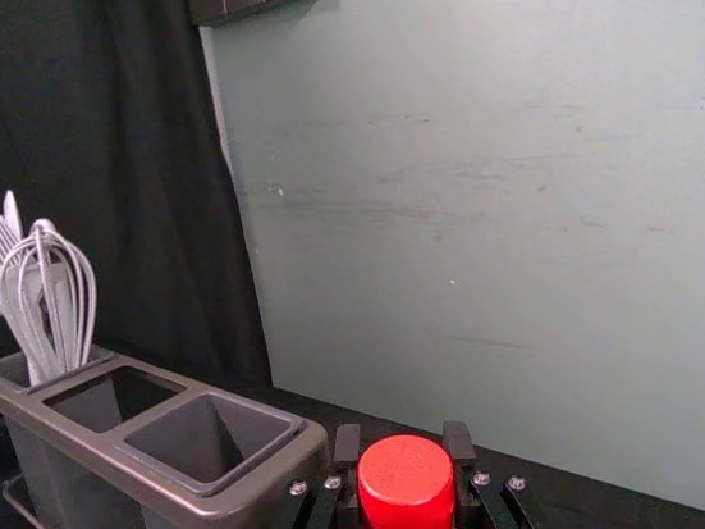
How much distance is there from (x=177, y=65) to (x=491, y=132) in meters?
0.529

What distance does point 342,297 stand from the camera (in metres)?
0.884

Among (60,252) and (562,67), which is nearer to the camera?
(60,252)

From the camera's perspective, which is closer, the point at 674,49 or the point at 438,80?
the point at 674,49

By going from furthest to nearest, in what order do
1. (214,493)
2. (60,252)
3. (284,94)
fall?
(284,94), (60,252), (214,493)

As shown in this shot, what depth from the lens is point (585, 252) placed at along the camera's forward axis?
0.616m

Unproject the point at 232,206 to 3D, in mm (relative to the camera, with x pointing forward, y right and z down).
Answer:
(937, -222, -107)

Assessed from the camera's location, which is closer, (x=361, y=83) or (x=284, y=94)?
(x=361, y=83)

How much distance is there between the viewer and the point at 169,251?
0.877 meters

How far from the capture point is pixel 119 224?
82.4 centimetres

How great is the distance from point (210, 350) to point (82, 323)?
702mm

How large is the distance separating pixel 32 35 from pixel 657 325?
35.81 inches

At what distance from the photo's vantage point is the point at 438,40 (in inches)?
25.22

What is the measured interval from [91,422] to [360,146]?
58.5cm

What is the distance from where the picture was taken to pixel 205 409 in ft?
0.786

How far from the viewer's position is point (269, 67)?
0.814 metres

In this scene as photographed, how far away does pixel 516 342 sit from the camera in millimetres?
712

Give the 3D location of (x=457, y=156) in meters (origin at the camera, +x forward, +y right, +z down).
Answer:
(0.676, 0.142, -0.146)

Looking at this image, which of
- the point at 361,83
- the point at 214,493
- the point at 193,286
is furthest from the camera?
the point at 193,286

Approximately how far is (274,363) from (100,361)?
0.781 metres

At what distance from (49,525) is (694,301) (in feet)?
2.090

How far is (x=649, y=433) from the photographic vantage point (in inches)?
25.25

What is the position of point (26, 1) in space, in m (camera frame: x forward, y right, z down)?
(0.693, -0.447, -0.360)
